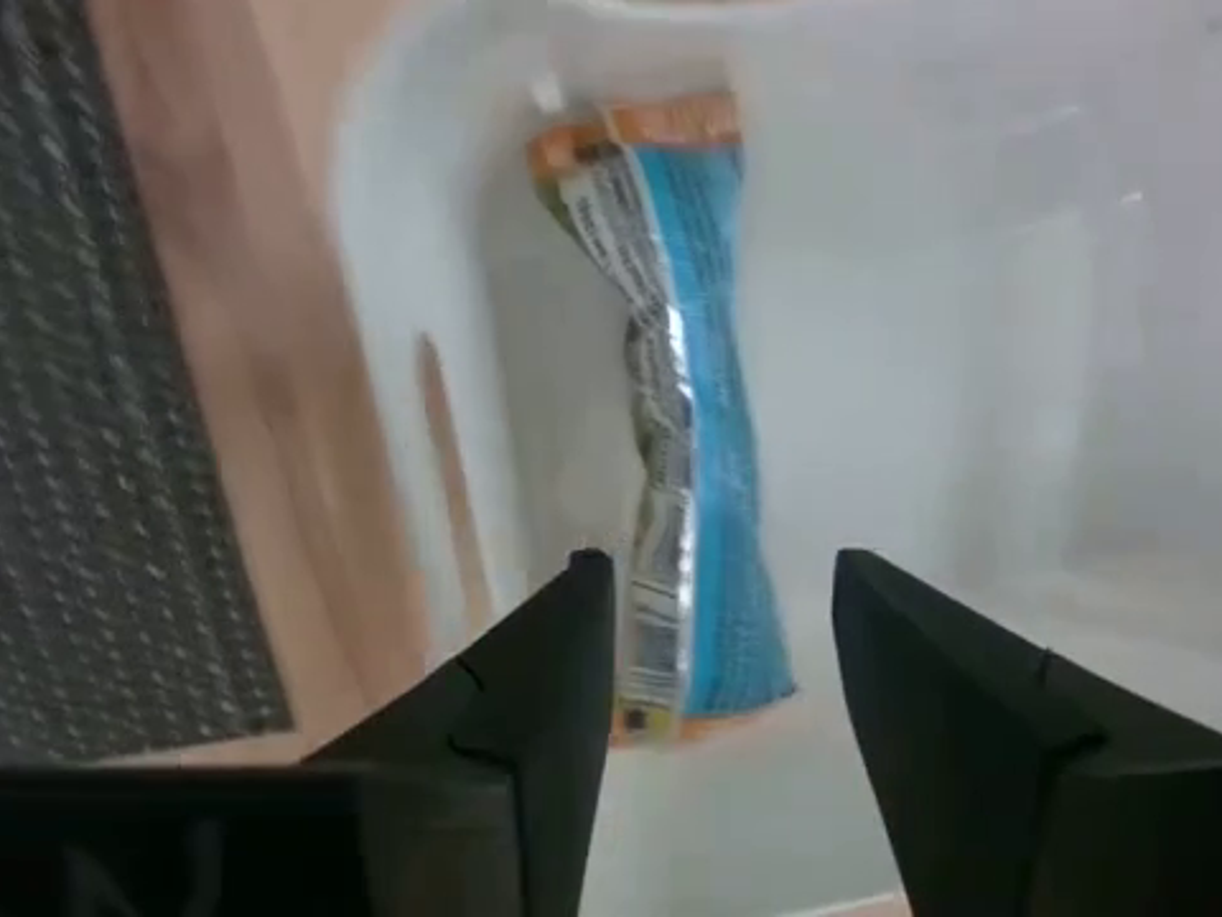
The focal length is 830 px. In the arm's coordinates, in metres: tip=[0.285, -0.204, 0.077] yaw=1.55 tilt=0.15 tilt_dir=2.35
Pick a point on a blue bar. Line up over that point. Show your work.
Blue bar: at (683, 434)
Going straight down, the gripper lands at: (696, 490)
Error right in the image ~ -0.002 m
Error up in the image ~ 0.011 m
Image right, in the arm's axes = (cos(yaw), sin(yaw)) = (cos(1.55), sin(1.55)) = (0.021, 1.000)
Image up, in the arm's axes = (-sin(yaw), cos(yaw)) = (-1.000, 0.021)
Move = error right * image right + error up * image up = -0.002 * (0.021, 1.000) + 0.011 * (-1.000, 0.021) = (-0.011, -0.002) m
Target = tip + move = (0.285, -0.204) + (-0.011, -0.002) = (0.274, -0.206) m
Length of the move = sqrt((-0.011)**2 + (-0.002)**2) = 0.011 m
Lined up before moving (within 0.02 m)? 0.011 < 0.02, so yes
